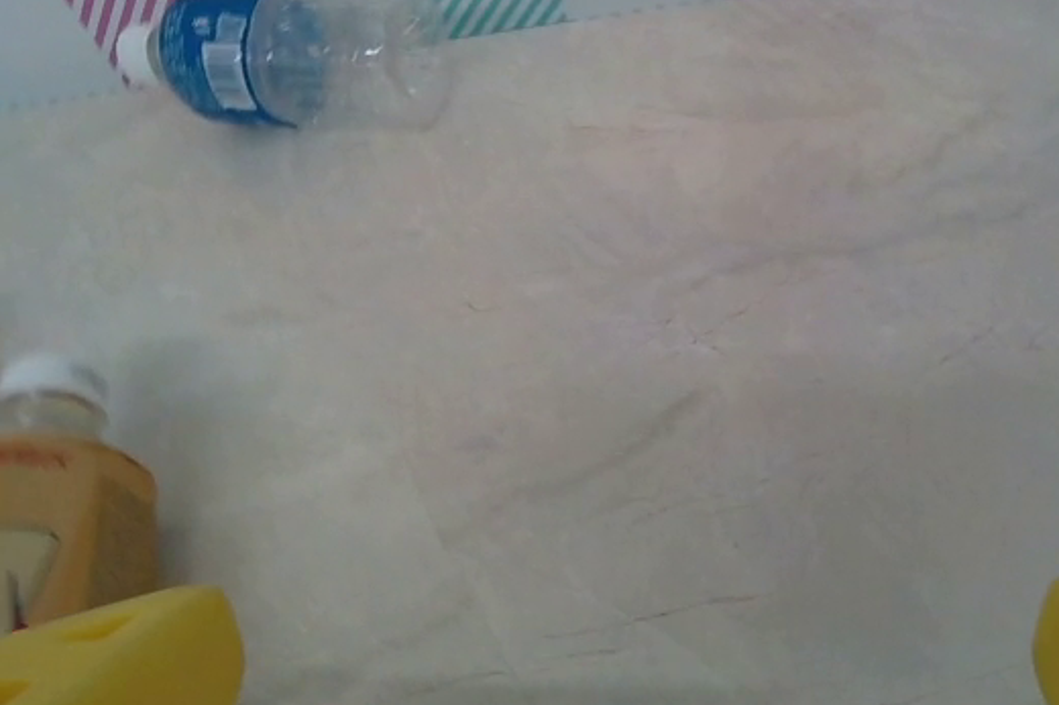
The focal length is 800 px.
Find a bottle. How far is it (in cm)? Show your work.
Position in the image: (249, 53)
Opposite edges: (117, 55), (440, 55)
Span in the image = 440 - 117 = 323 px
True span ≈ 15.5 cm
Distance from the camera = focal length * true span / span in the image = 800 * 15.5 / 323 = 38.4 cm
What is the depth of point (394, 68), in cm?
42.1
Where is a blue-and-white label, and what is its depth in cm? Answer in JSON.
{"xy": [204, 25], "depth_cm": 35.3}
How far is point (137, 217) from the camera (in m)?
0.371
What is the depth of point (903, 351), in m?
0.268
